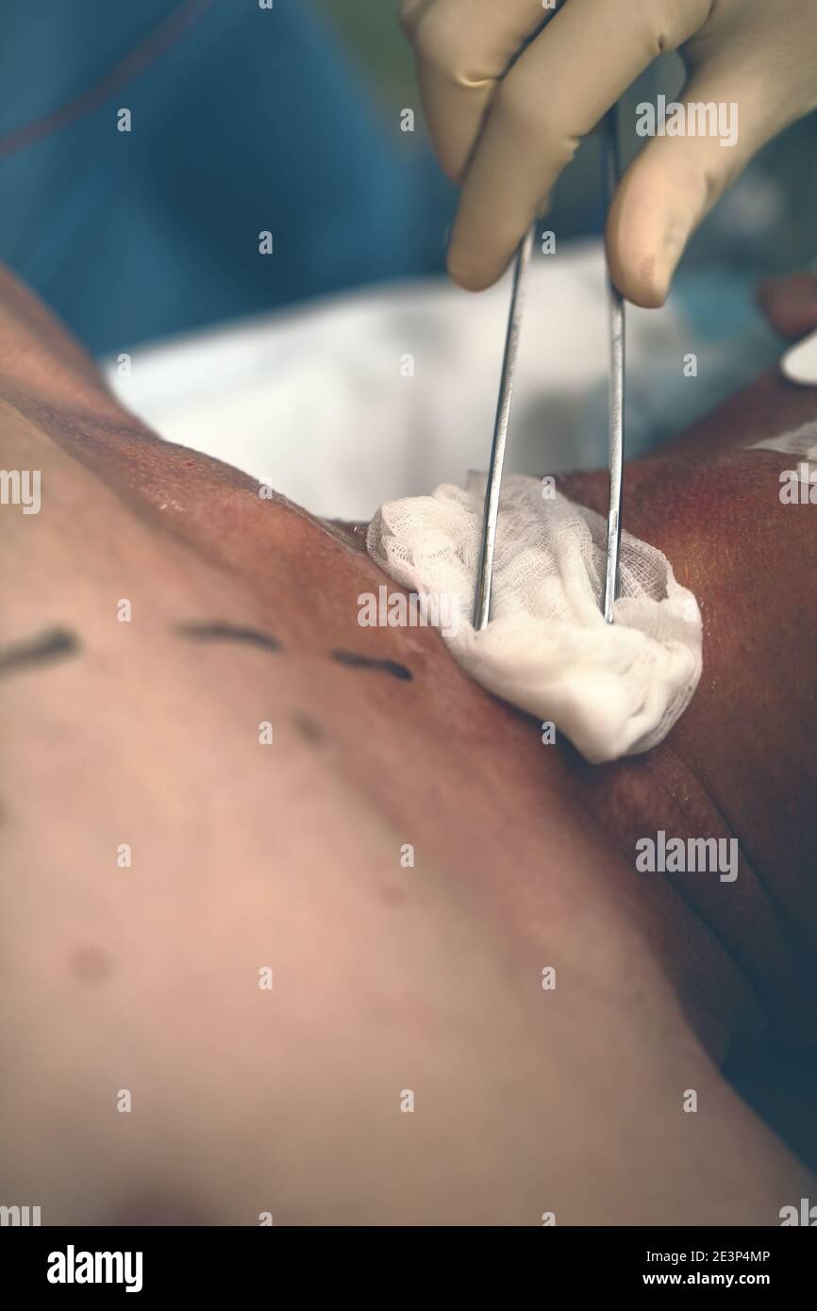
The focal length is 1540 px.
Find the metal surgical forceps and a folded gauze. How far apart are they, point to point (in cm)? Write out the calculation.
Metal surgical forceps: at (615, 409), depth ≈ 40.0 cm
Folded gauze: at (551, 610), depth ≈ 37.1 cm
Offset across the image ≈ 5.6 cm
Depth offset = 40.0 - 37.1 = 2.9 cm
Total distance = √(offset across the image² + depth offset²) = √(5.6² + 2.9²) = 6.3 cm
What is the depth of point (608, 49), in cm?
42.5
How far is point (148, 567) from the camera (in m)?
0.339
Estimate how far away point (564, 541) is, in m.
0.391
